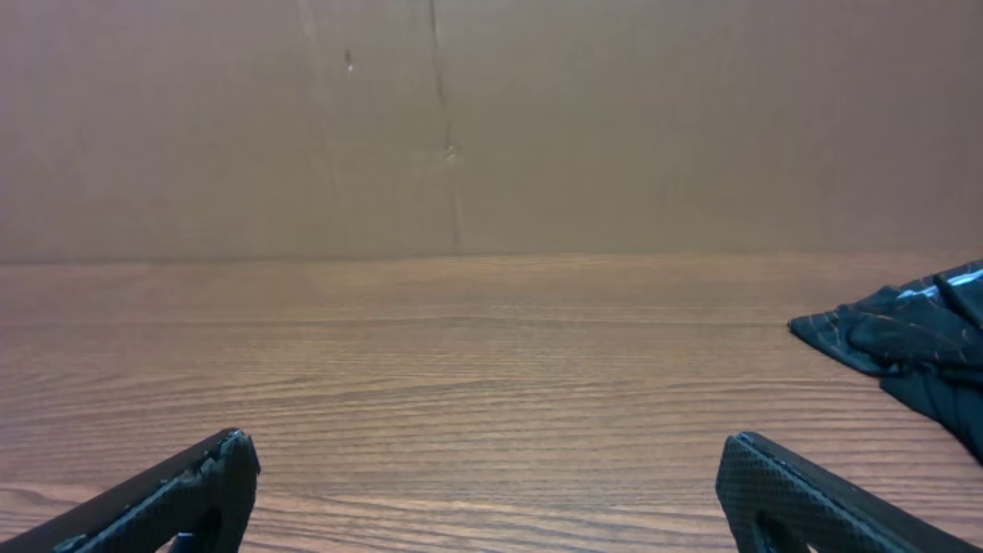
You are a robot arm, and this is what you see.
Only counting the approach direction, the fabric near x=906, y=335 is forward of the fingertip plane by 26.4 cm.
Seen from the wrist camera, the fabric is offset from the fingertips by 32.9 cm to the right.
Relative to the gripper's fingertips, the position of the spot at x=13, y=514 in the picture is lower.
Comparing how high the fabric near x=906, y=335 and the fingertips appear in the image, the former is higher.
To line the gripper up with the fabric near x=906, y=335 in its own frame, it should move 32.9 cm to the right and 13.4 cm down.
